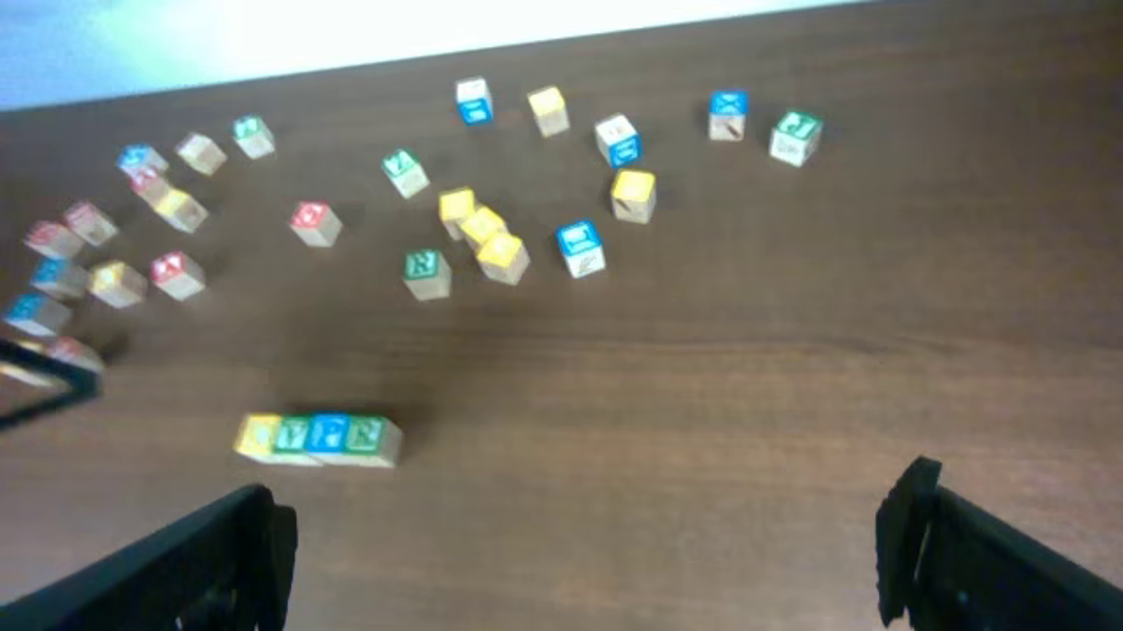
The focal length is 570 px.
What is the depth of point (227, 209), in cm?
63.9
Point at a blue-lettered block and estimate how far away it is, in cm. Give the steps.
Pixel: (579, 239)
Edges: (572, 225), (590, 273)
Span in pixels = sqrt((590 - 572)^2 + (273 - 225)^2) = 51 px
True span: about 4.3 cm
Depth = focal length * true span / span in pixels = 570 * 4.3 / 51 = 48.1 cm
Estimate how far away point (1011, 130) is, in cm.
49.4
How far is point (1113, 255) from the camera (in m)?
0.420
